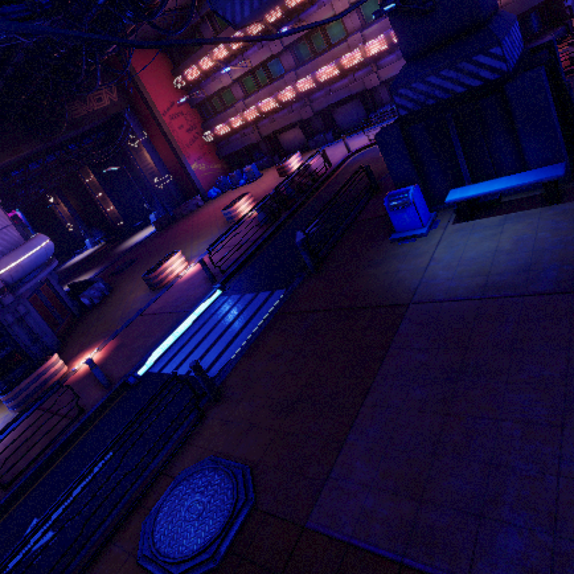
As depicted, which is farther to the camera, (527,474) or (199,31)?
(199,31)

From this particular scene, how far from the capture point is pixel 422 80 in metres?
11.1

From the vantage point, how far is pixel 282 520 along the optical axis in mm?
6313

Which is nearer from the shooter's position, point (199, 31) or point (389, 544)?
point (389, 544)

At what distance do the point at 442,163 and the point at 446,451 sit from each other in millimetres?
8249

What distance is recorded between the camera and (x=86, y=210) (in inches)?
1707

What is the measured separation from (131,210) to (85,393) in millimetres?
29752

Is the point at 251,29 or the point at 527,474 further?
the point at 251,29

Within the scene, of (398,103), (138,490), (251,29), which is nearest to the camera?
(138,490)

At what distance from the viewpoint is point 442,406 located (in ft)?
22.2

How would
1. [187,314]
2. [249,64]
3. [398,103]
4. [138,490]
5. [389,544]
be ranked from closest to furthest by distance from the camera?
1. [389,544]
2. [138,490]
3. [398,103]
4. [187,314]
5. [249,64]

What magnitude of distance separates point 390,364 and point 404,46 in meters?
8.43

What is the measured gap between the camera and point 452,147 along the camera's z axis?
1134 centimetres

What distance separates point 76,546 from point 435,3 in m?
14.2

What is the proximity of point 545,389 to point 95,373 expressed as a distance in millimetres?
11169

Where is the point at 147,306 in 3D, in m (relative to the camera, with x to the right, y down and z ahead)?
(-6.02, 0.78, 17.66)

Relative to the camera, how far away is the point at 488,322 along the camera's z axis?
786 cm

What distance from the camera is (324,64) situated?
26656 mm

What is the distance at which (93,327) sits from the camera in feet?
61.8

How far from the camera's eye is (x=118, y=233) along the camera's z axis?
41.3 m

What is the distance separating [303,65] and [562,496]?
92.7ft

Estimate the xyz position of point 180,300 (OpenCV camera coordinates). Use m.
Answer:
(-4.24, 0.50, 16.34)

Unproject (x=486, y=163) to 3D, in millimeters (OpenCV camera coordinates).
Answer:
(5036, -3215, 11221)
